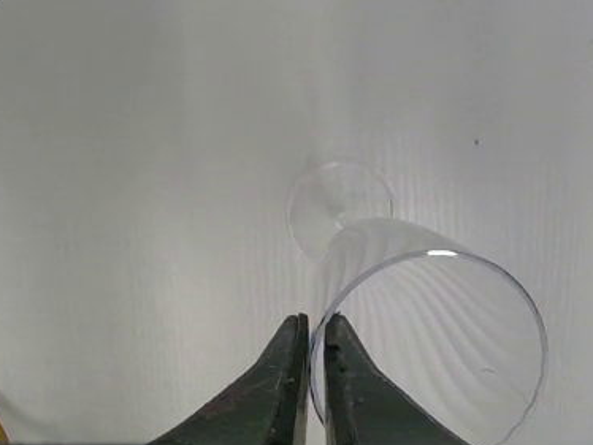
<question>Work out how far pixel 229,121 is from pixel 584,165. [millimeters]</question>
<answer>It comes to 200mm.</answer>
<question>How far back from the lens is pixel 584,165, in millimeters?</question>
<answer>About 344mm.</answer>
<question>Could you tell me how far apart pixel 89,187 and pixel 420,75 really are, in millimeters?</question>
<answer>I'd say 186mm.</answer>
<question>Could you estimate how far pixel 89,187 is from the camera, in millimeters?</question>
<answer>The depth is 336mm.</answer>
<question>Kindly provide the distance between pixel 165,135 and pixel 308,46. [millimeters]</question>
<answer>It's about 88mm.</answer>
